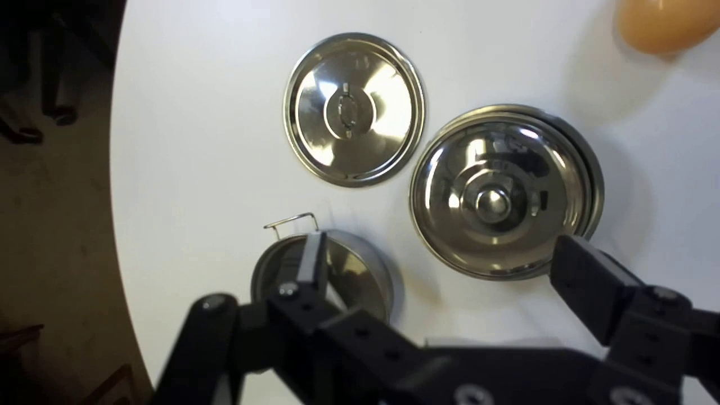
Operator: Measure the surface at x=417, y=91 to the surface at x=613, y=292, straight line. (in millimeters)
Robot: 170 millimeters
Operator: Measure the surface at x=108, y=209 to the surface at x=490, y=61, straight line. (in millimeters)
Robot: 1568 millimeters
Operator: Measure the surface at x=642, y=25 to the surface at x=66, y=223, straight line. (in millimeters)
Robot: 1861 millimeters
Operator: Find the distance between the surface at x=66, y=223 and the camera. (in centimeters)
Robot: 155.9 centimeters
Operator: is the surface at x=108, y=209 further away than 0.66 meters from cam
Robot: yes
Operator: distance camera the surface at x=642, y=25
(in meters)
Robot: 0.184 meters
